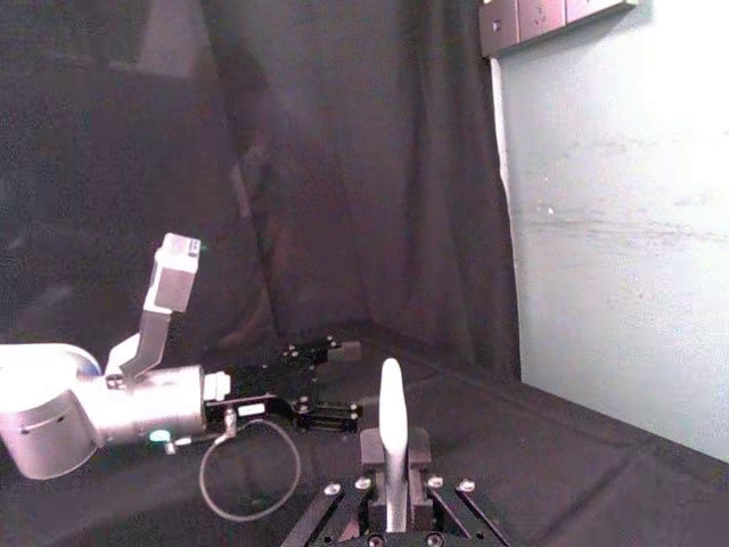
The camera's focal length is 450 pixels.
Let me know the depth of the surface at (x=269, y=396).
By my estimate, the surface at (x=269, y=396) is 0.390 m from the camera.

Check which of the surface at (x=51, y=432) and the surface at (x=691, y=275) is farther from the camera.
Looking at the surface at (x=51, y=432) and the surface at (x=691, y=275), the one further back is the surface at (x=691, y=275).

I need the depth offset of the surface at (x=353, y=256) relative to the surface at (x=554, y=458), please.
Behind the surface at (x=554, y=458), at a greater camera distance, sits the surface at (x=353, y=256), by 0.471 m.

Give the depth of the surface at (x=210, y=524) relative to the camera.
The picture puts the surface at (x=210, y=524) at a depth of 0.415 m.

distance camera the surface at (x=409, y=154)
The depth at the surface at (x=409, y=154) is 0.874 m.

